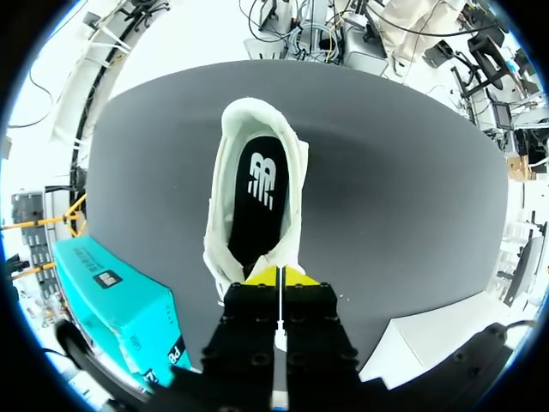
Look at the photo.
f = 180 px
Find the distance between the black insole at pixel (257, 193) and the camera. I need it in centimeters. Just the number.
19.4

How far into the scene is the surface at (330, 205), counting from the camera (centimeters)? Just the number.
22.8

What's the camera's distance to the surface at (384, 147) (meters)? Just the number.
0.217

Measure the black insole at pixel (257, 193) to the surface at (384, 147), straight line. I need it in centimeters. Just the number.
18.5

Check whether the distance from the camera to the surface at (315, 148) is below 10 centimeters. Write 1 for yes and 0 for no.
0

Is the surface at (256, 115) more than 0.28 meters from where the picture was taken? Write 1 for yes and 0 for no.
0

